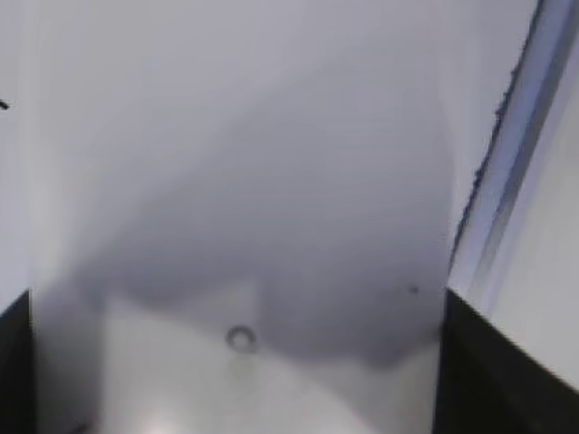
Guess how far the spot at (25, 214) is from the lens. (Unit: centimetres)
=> 21.0 centimeters
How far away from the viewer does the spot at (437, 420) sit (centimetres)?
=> 10.4 centimeters
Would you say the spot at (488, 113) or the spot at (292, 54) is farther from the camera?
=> The spot at (488, 113)
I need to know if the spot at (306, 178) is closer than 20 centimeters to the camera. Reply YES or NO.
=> YES
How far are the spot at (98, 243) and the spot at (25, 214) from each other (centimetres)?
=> 13.5 centimeters
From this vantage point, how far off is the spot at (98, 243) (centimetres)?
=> 8.9 centimeters
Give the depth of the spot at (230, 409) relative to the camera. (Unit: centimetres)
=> 9.9 centimeters
